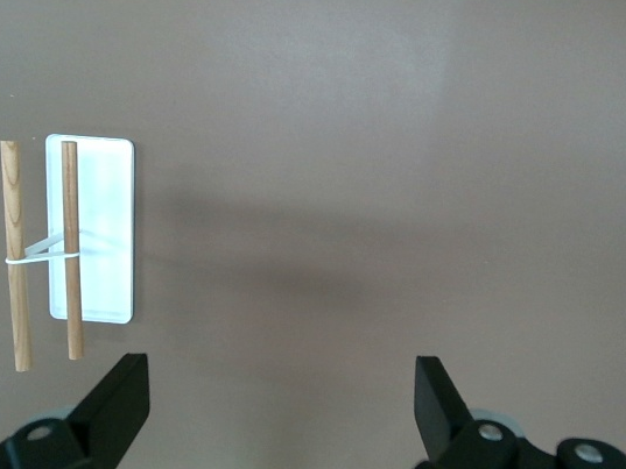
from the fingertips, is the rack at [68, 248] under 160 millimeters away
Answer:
nope
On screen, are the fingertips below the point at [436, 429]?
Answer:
nope
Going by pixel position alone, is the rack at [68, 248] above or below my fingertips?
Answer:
above
